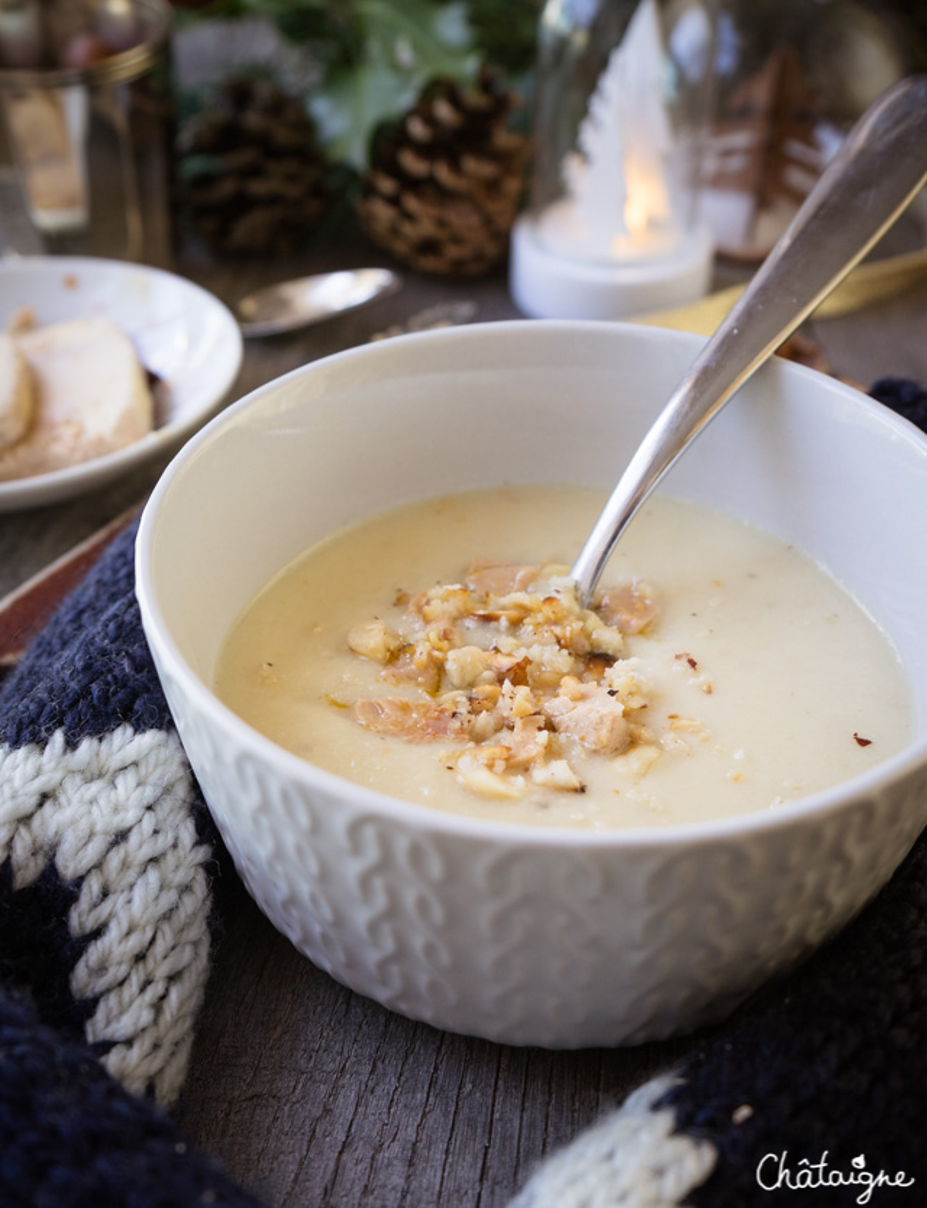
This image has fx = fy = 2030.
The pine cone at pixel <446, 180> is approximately 6.5 cm in width.
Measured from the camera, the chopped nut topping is 37.8 cm away.
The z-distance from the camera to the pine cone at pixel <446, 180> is 61.2 cm.
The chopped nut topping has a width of 5.6 cm.
